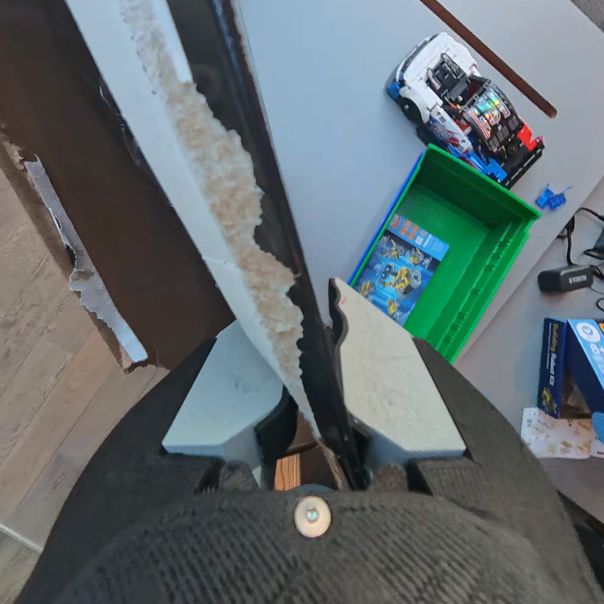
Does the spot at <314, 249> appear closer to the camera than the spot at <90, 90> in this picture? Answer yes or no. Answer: no
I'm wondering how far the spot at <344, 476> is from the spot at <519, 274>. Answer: around 26.7 in
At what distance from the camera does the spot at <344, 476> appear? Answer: around 3.2 in
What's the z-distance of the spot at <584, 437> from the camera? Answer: around 27.4 in
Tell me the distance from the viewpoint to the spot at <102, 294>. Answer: around 5.1 in
